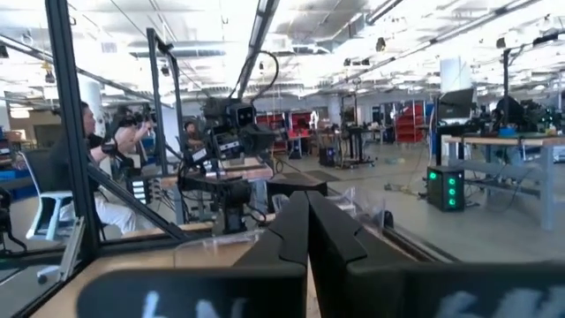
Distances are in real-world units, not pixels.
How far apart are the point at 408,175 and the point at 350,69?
2212 mm

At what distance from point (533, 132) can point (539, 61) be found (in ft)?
7.523

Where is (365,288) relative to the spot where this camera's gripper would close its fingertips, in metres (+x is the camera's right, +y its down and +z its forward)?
(0.004, 0.004, -0.060)

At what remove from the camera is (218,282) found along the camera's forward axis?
0.035m

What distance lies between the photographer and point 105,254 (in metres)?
0.714

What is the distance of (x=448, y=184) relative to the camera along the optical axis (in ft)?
10.032

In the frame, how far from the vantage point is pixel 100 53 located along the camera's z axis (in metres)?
4.166

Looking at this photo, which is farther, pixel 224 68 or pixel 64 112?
pixel 224 68

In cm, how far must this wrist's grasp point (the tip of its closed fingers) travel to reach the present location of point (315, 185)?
240.1

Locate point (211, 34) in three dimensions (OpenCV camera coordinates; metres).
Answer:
(-1.119, -1.968, 4.520)

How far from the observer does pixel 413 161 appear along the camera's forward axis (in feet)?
16.156

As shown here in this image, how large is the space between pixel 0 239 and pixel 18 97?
16.210 feet

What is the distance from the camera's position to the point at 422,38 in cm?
490.9

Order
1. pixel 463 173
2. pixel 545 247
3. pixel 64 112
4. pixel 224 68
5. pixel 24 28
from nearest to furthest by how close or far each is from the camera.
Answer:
pixel 64 112
pixel 545 247
pixel 463 173
pixel 24 28
pixel 224 68

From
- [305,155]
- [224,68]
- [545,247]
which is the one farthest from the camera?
[305,155]

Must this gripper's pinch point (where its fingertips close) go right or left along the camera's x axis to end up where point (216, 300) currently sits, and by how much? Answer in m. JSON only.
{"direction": "left", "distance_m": 0.019}

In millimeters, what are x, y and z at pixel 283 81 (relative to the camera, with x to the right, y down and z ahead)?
(38, -1391, 5167)

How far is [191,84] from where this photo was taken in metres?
4.910

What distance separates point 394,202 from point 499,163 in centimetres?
117.9

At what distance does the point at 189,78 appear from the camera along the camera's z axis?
16.011 ft

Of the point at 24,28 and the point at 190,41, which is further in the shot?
the point at 190,41

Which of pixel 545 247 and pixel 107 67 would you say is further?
pixel 107 67

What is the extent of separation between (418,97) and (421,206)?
2834 millimetres

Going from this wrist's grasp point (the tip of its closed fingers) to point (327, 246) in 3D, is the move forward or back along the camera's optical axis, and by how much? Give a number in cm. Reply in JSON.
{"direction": "back", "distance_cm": 3.4}

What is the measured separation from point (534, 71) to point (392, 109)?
2151 millimetres

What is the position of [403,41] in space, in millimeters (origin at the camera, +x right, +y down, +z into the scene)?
(2110, -2042, 4925)

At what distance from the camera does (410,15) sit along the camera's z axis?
4267 mm
